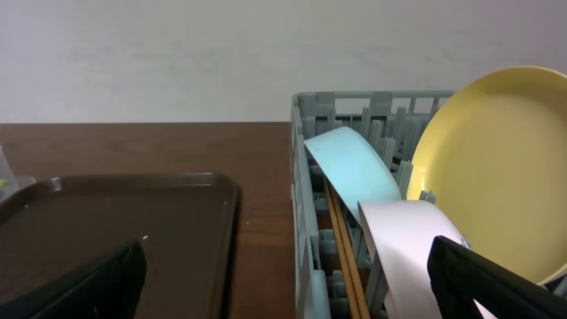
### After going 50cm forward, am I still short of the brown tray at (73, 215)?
no

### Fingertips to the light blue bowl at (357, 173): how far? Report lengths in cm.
Something like 16.8cm.

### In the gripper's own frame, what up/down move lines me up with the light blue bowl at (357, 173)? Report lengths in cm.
The gripper should go 4.3cm down.

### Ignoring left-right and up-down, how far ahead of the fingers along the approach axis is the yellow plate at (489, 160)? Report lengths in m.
Roughly 0.160m.

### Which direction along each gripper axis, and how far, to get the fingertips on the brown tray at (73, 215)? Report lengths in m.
Move the gripper 0.263m to the left, 0.145m down and 0.224m forward.

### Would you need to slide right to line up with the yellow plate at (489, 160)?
yes

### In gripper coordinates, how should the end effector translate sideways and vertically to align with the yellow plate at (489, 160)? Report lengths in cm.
Shift 18.5cm to the right and 3.7cm down.

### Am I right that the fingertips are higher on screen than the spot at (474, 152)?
No.

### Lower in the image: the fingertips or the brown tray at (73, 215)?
In the image, the fingertips appear lower than the brown tray at (73, 215).

